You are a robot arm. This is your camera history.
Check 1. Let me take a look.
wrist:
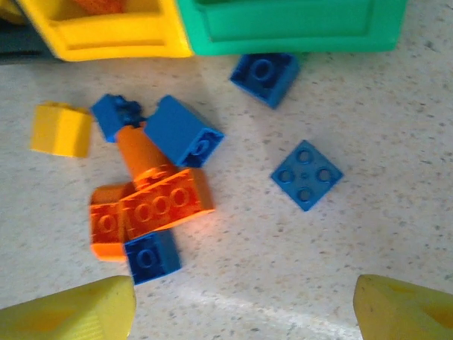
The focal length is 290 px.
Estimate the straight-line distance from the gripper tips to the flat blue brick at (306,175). Something like 9.5 centimeters.
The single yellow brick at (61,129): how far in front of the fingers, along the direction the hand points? Approximately 15.9 centimeters.
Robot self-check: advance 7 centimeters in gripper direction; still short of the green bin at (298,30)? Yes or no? Yes
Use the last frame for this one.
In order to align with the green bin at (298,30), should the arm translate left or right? From what I can see, right.
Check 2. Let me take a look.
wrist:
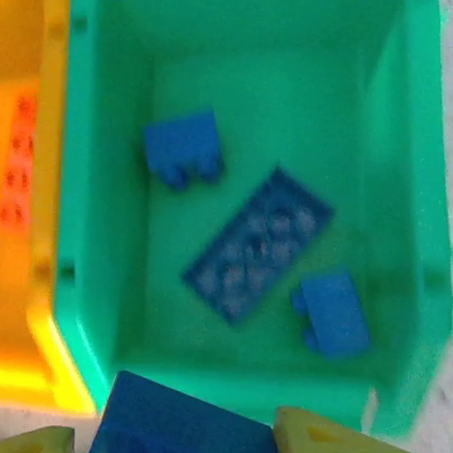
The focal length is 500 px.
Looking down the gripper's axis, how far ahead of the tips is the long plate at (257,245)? Approx. 12.2 centimeters.
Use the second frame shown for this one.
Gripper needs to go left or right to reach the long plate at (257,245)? Right.
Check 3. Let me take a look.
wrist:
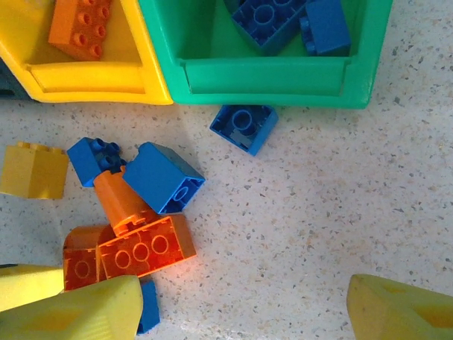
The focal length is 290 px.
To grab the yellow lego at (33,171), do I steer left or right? Left, no doubt.
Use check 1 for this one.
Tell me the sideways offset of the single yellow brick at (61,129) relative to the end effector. 14.6 centimeters left.
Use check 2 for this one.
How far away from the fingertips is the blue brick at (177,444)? Estimated at 2.0 centimeters.
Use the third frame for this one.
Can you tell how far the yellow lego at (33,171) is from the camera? 22.3 centimeters.
